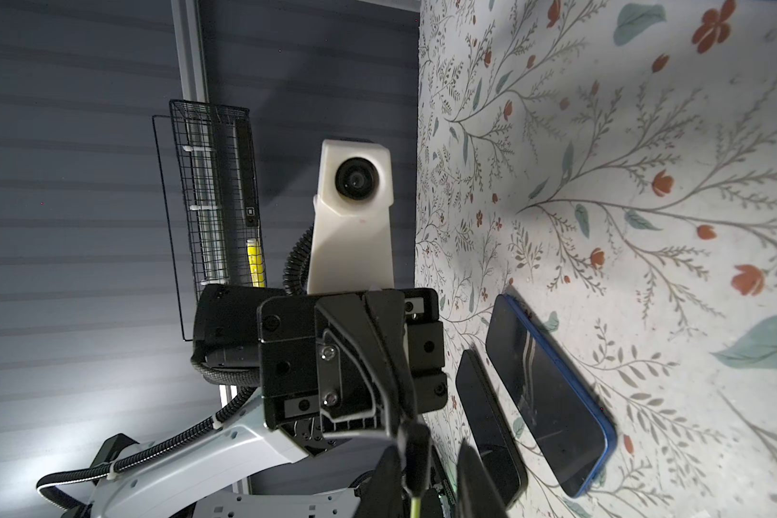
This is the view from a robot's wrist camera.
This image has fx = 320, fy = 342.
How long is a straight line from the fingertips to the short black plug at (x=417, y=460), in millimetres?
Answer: 8 millimetres
